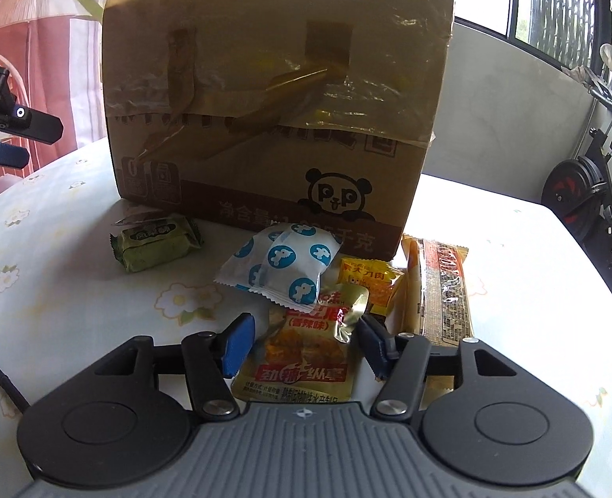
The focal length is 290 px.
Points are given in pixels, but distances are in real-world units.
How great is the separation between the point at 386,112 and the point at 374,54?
0.122 feet

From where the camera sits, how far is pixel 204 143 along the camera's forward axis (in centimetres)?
20.2

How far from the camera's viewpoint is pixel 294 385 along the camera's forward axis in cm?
10.9

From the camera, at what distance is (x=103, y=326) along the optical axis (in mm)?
149

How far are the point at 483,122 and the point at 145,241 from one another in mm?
1610

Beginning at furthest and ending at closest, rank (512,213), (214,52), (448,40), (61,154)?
(61,154)
(512,213)
(214,52)
(448,40)

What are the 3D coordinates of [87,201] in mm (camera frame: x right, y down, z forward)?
(-257, -56, 273)

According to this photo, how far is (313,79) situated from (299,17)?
4.2 cm

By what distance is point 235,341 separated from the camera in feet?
0.324

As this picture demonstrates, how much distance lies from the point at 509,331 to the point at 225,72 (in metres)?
0.272

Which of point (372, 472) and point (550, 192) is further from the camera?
point (550, 192)

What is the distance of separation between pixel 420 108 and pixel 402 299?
0.119 metres

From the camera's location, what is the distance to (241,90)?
174 mm

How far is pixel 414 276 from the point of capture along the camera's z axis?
177 mm

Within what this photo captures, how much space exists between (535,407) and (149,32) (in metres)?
0.296

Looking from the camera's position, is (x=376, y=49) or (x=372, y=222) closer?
(x=376, y=49)

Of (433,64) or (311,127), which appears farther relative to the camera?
(311,127)

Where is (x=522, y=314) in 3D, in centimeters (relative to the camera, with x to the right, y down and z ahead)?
(17.4, 5.3, 18.5)

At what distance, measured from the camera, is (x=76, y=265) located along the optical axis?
0.188 metres

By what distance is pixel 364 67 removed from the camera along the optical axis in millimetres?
148

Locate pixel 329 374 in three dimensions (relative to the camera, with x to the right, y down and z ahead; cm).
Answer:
(1.0, 5.1, 11.2)

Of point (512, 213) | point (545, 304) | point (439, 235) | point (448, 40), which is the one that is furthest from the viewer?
point (512, 213)

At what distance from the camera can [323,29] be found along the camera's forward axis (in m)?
0.139
